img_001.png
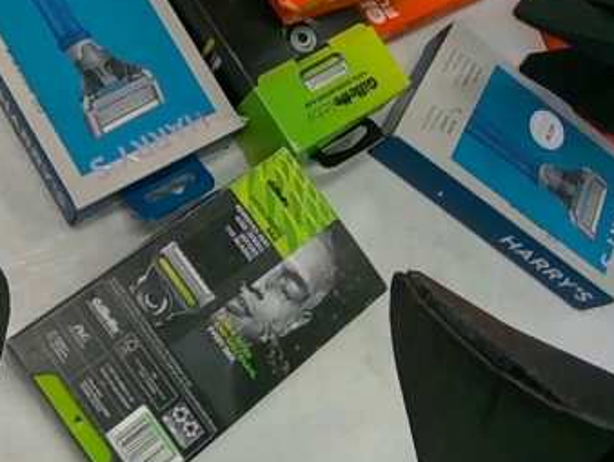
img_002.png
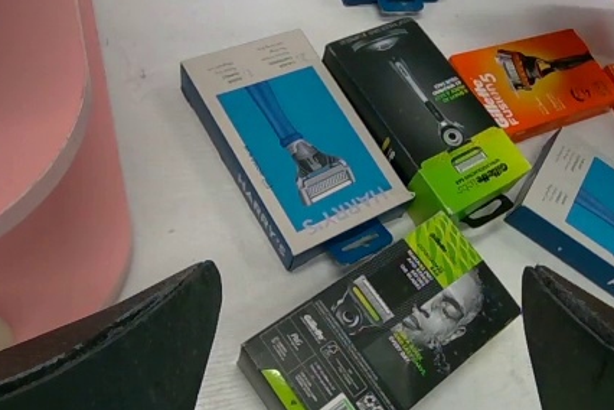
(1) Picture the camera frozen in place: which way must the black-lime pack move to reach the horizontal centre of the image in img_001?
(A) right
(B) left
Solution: (A)
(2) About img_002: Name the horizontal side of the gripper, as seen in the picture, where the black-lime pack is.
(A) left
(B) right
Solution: (B)
